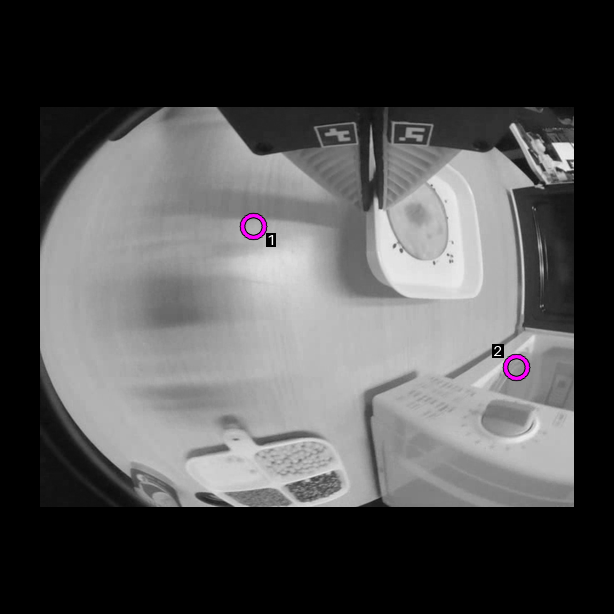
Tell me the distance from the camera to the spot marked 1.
0.165 m.

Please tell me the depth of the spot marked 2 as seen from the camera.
0.247 m.

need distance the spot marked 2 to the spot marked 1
0.435 m.

